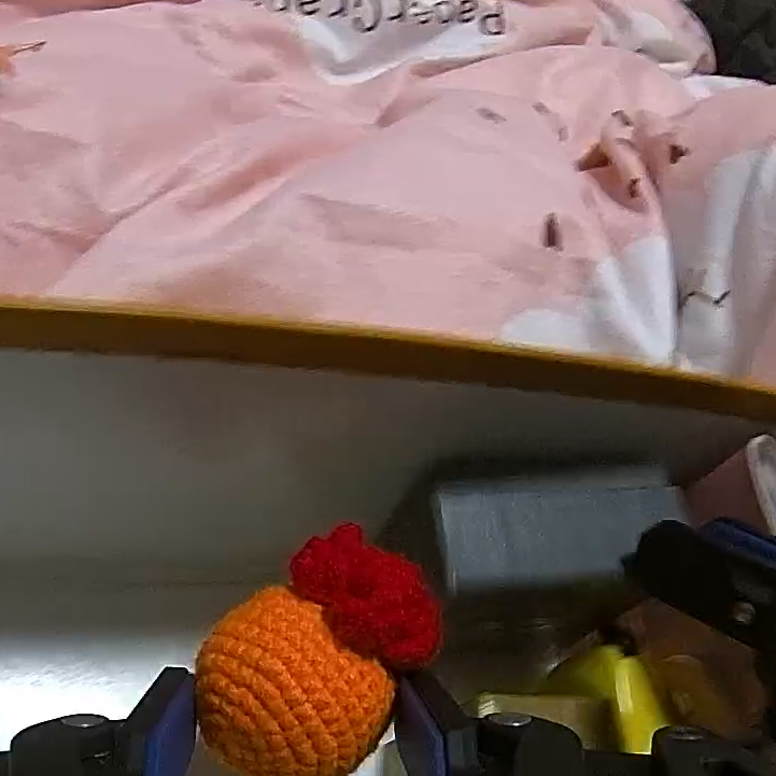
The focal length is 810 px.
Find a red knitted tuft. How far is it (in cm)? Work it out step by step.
Position in the image: (378, 605)
Edge pixels: (313, 538), (432, 658)
Size in the image = sqrt((432 - 313)^2 + (658 - 538)^2) = 169 px
True size ≈ 3.2 cm
Depth = focal length * true size / size in the image = 810 * 3.2 / 169 = 15.3 cm
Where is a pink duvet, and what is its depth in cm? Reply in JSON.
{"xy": [18, 37], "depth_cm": 33.1}
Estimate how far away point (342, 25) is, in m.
0.418
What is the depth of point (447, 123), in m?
0.306
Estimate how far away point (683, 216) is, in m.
0.303
